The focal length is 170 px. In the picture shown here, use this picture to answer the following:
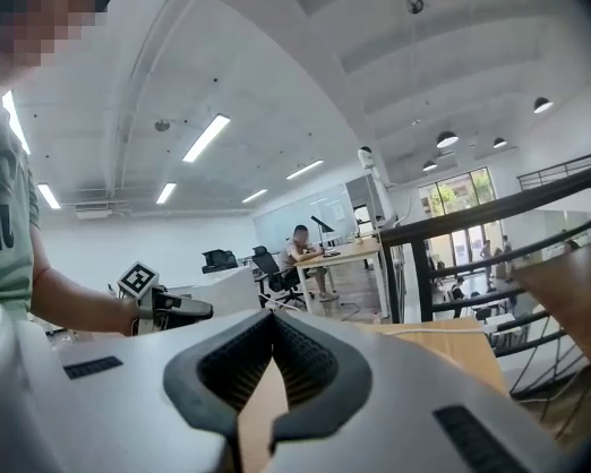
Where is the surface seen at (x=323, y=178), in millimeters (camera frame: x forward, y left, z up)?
(5462, -935, 1911)

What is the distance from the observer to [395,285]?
0.777 metres

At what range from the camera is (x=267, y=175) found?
20.638 ft

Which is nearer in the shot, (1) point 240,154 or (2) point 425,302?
(2) point 425,302

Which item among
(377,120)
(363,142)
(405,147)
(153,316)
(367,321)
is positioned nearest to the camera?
(153,316)

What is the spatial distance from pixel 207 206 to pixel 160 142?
3.087m

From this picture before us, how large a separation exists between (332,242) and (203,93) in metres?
4.941

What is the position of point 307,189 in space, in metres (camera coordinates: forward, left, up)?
(5.722, -0.421, 1.599)

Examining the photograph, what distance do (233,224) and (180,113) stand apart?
4608 mm

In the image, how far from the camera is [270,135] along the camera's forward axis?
3843 mm

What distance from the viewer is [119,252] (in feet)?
10.744

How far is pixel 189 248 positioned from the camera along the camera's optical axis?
16.234ft

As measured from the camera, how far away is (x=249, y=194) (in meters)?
6.862

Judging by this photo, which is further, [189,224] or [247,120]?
[189,224]

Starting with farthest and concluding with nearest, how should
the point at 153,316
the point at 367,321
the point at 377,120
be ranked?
the point at 377,120 > the point at 367,321 > the point at 153,316

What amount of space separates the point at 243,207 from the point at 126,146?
4.673 metres

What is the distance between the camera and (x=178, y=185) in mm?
4610

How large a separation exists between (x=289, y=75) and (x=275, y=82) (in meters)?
0.259

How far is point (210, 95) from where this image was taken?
6.841ft

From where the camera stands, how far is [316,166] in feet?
18.052

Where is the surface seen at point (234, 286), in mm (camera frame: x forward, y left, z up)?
(608, 226, -193)

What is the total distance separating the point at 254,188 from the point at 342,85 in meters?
6.020

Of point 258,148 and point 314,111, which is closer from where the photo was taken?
point 314,111
